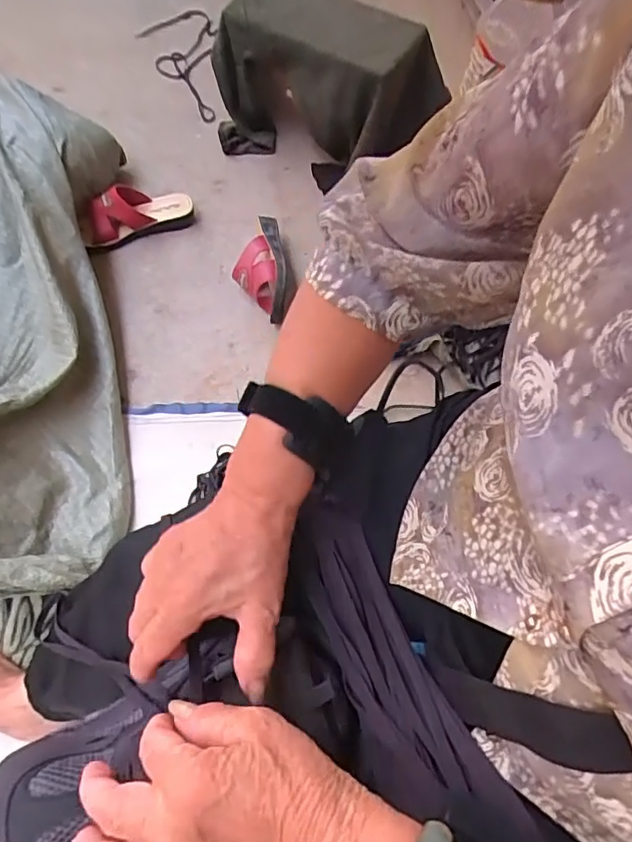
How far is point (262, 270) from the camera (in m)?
0.97
